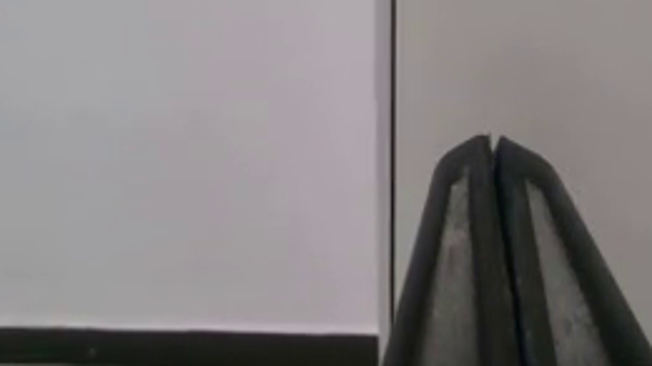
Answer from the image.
Query: Depth reading at the point at 392,31?
Result: It's 46.3 centimeters away.
Query: Give me the depth of the point at 537,76.
Result: Maybe 47.4 centimeters.
Query: depth of the point at 562,129
Result: Looks like 49.5 centimeters.
Query: How far away does the point at 46,279 sit from the point where this was shot?
Result: Roughly 102.8 centimeters from the viewpoint.
Query: Please tell me the depth of the point at 216,337 as seen from the camera.
Result: 105.2 centimeters, roughly.
Query: Camera distance of the point at 329,13?
Result: The point at 329,13 sits about 76.9 centimeters away.
